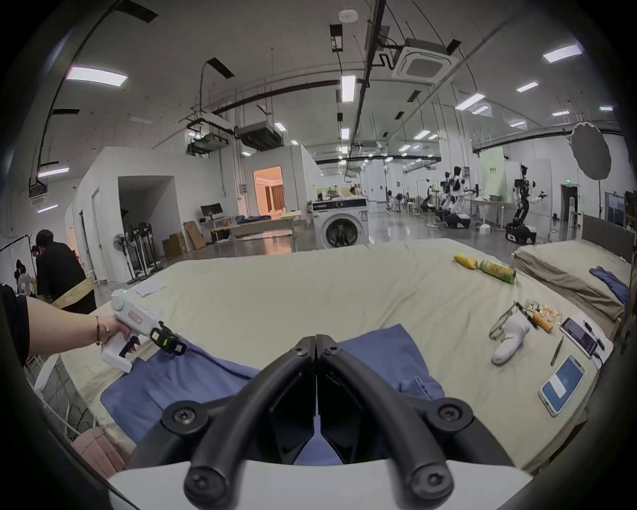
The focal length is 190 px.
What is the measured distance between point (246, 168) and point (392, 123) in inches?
263.08

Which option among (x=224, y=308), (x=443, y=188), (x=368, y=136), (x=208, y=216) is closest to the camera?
(x=224, y=308)

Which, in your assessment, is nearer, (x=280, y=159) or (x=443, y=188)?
(x=443, y=188)

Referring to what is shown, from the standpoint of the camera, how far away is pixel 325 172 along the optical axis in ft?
24.30

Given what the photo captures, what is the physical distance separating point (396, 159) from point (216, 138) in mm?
6892

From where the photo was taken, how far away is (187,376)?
271mm

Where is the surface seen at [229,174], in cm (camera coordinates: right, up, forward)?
(-322.1, 291.4, 588.2)

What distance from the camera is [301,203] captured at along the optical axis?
21.892 feet

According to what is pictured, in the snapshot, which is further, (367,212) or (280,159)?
(280,159)

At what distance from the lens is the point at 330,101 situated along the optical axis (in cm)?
604.4

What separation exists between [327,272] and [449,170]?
708.4cm

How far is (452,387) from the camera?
0.21 m

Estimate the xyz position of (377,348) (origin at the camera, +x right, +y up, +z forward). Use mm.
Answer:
(113, -180, 325)

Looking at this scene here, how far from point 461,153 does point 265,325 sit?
25.494 feet

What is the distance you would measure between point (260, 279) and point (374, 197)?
24.247ft

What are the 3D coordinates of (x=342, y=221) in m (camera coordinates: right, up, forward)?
(0.257, 0.372, 2.021)

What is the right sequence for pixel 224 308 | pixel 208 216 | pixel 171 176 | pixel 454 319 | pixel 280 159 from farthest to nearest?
pixel 280 159 → pixel 208 216 → pixel 171 176 → pixel 224 308 → pixel 454 319

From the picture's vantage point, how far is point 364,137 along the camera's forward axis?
7.27 metres

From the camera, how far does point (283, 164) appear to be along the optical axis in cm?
633.2

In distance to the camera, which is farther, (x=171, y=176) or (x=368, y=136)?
(x=368, y=136)

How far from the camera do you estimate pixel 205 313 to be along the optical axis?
1.721 ft

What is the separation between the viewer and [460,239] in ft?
9.74

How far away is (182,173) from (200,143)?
1.14 m
